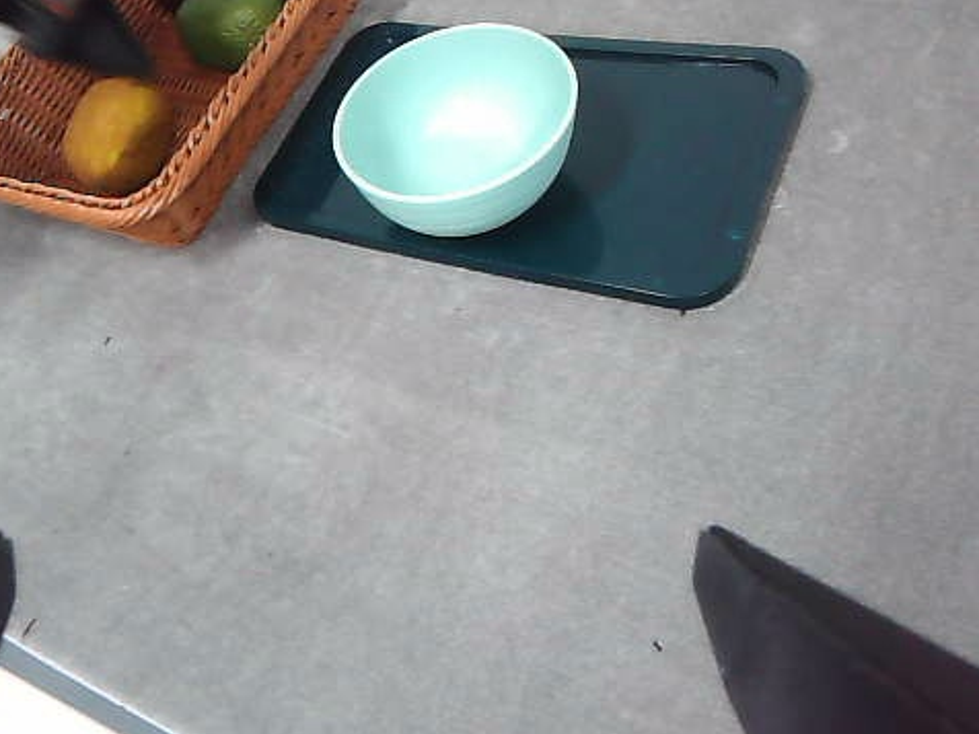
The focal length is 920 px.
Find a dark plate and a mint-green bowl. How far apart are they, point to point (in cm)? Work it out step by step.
Dark plate: pixel (687, 155), depth ≈ 46.3 cm
Mint-green bowl: pixel (459, 124), depth ≈ 50.3 cm
Gap across the image ≈ 11.2 cm
Depth gap = 50.3 − 46.3 = 4.0 cm
Total distance = √(gap across the image² + depth gap²) = √(11.2² + 4.0²) = 11.9 cm
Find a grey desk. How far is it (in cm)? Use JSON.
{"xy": [358, 424], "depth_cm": 43.5}
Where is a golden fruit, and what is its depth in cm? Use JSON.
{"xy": [229, 23], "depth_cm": 55.6}
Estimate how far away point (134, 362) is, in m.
0.50
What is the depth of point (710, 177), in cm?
45.1
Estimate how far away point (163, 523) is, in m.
0.44
